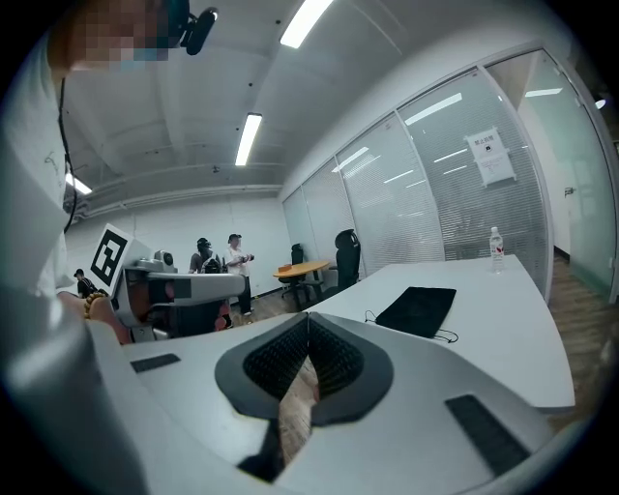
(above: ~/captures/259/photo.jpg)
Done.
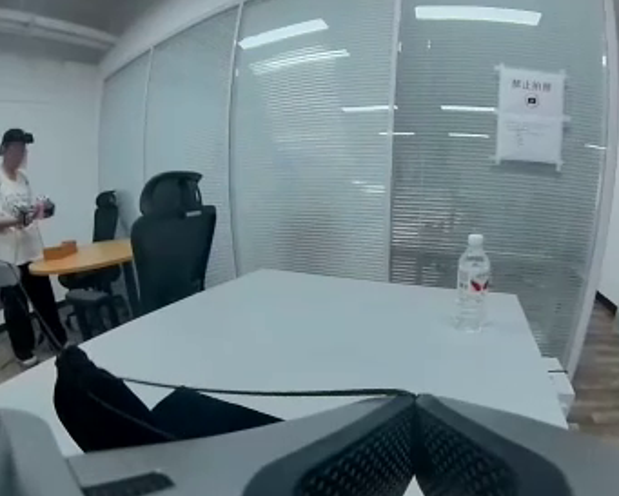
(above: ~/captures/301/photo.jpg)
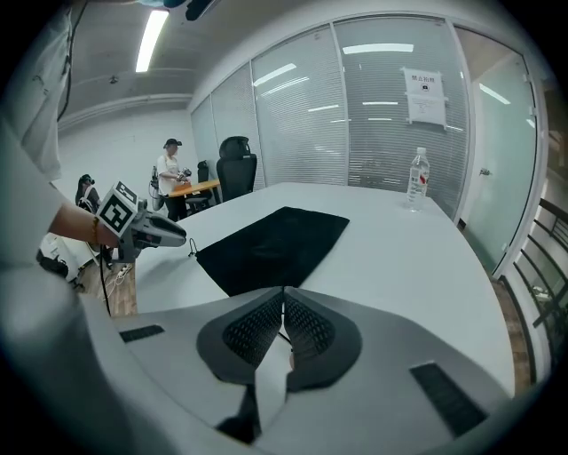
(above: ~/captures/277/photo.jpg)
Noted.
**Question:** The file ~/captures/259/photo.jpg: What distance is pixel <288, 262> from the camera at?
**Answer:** 3.94 m

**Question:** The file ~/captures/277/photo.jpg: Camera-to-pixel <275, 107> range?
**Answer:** 1.23 m

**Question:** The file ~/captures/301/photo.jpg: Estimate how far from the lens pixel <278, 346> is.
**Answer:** 0.58 m

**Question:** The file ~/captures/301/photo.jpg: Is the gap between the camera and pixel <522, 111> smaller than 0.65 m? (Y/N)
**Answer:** N

